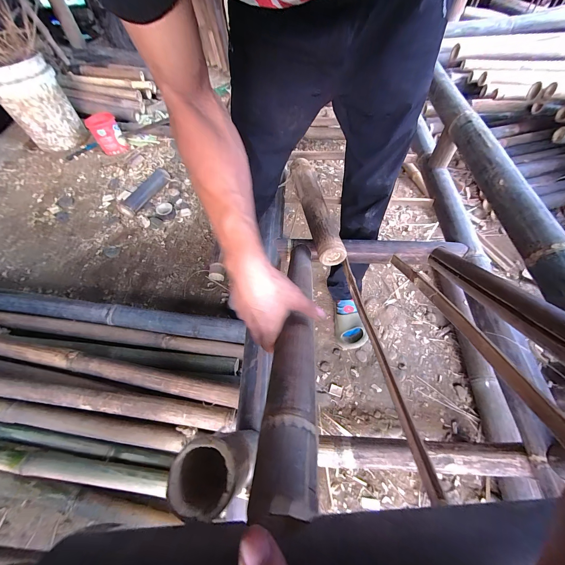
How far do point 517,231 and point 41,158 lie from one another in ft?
6.772

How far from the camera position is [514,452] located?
460mm

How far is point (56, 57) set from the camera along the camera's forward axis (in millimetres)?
1608

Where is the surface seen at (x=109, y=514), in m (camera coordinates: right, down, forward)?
(-0.374, 0.500, 0.545)

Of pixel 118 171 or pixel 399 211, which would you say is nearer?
pixel 399 211

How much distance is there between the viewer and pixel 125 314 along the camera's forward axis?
0.784m

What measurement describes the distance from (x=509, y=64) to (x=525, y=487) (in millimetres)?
1844

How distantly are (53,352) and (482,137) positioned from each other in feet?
3.858

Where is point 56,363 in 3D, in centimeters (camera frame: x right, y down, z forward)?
(-58.9, 21.2, 65.9)

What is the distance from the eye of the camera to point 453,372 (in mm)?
783

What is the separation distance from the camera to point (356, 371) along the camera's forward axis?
79.7cm

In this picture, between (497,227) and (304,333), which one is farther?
(497,227)

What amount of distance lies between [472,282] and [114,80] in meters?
2.124

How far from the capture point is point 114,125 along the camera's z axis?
1.355 meters

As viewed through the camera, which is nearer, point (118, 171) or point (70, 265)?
point (70, 265)

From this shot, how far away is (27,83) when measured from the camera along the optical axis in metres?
1.161

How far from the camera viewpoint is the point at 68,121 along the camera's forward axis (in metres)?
1.351

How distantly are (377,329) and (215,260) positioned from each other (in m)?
0.640

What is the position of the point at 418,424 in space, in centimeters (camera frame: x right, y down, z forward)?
(38.7, 40.4, 71.7)

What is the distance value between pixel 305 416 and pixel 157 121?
188.1 centimetres

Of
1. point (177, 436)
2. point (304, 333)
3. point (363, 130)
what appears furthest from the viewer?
point (177, 436)

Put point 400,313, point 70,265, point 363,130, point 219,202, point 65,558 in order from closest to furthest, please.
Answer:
point 65,558
point 219,202
point 363,130
point 400,313
point 70,265

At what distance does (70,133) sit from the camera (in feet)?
4.494
